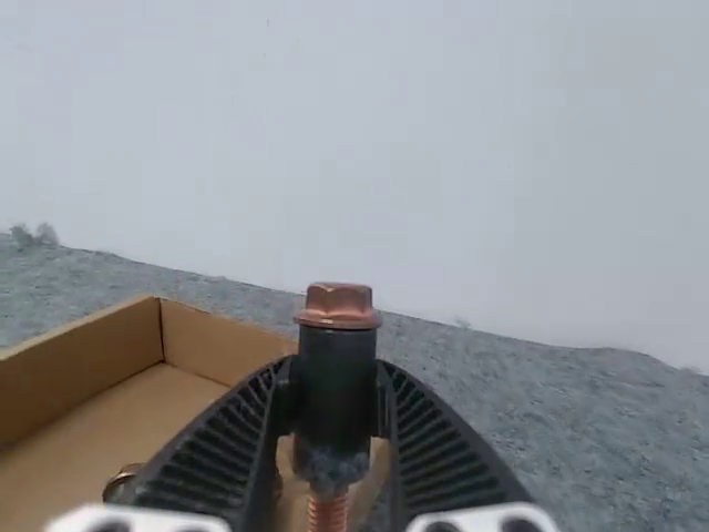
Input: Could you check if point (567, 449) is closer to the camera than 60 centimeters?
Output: Yes.
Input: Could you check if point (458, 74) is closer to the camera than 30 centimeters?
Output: No.
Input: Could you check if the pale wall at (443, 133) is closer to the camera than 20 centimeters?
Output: No.
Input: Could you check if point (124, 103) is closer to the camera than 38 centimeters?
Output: No.
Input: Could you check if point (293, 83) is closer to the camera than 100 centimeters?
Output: Yes.
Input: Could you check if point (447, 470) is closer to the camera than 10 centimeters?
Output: Yes.
